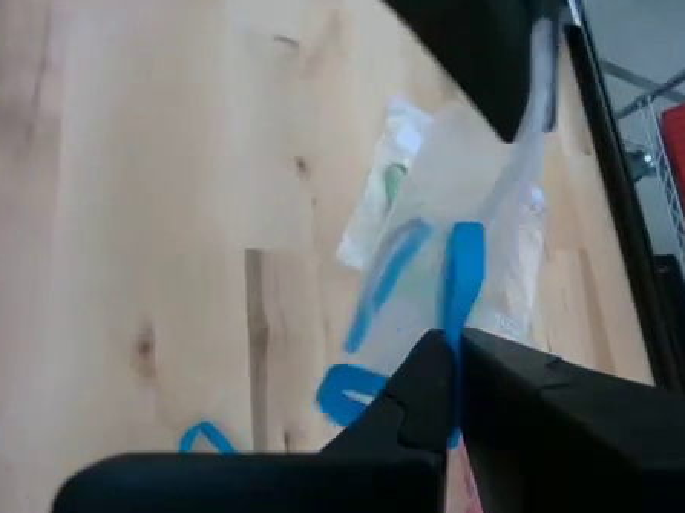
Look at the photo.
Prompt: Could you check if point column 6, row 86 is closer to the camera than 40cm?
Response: Yep.

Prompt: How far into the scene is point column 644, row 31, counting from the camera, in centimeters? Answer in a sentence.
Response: Along the camera's viewing axis, point column 644, row 31 is 228.1cm out.

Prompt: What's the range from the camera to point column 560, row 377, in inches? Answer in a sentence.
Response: Relative to the camera, point column 560, row 377 sits at a depth of 2.5in.

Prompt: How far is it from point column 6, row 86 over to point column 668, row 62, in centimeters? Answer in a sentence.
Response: As the crow flies, point column 6, row 86 to point column 668, row 62 is 284.4cm.

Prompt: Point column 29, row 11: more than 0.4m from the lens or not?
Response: Nope.

